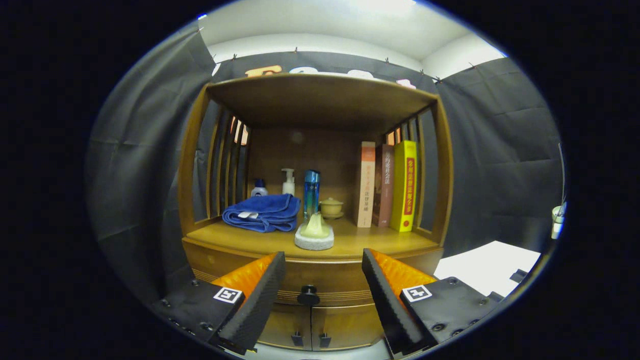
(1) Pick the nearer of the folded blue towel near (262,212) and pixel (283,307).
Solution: Pixel (283,307).
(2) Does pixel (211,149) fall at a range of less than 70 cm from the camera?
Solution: Yep.
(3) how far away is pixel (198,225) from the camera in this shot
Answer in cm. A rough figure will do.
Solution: ~31 cm.
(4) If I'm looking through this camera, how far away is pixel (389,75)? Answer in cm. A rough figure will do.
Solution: ~107 cm.
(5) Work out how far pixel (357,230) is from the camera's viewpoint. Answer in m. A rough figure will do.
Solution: ~0.43 m.
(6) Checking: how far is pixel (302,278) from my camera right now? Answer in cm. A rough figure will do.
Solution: ~26 cm.
